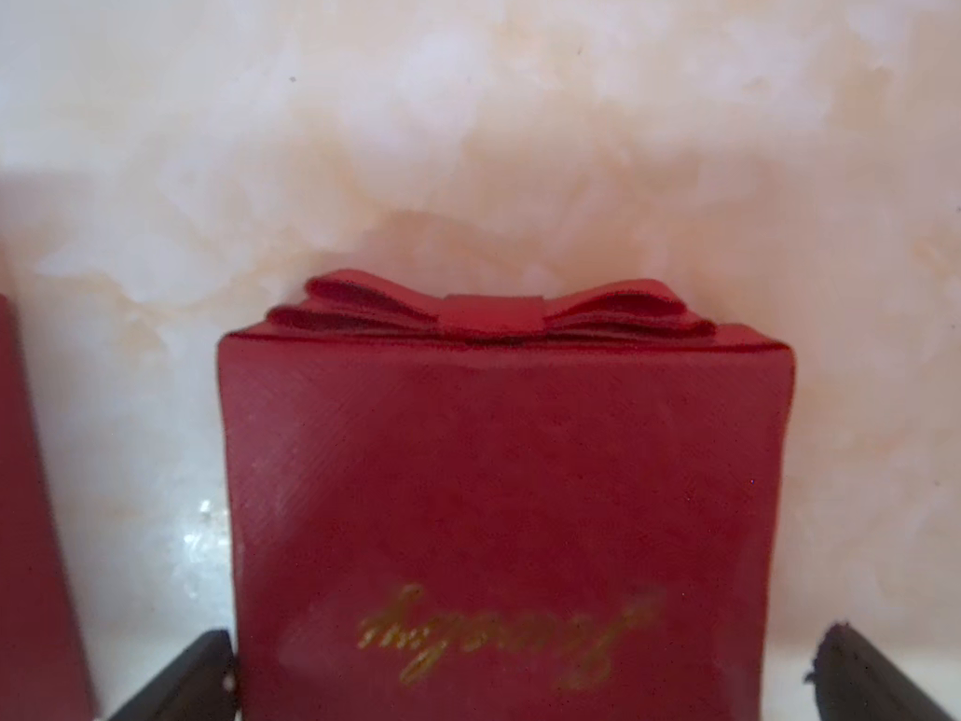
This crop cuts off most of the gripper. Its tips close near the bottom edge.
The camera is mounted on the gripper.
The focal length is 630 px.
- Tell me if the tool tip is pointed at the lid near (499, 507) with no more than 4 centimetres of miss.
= yes
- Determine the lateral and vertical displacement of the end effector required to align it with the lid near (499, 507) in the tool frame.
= left 0.4 centimetres; up 2.4 centimetres
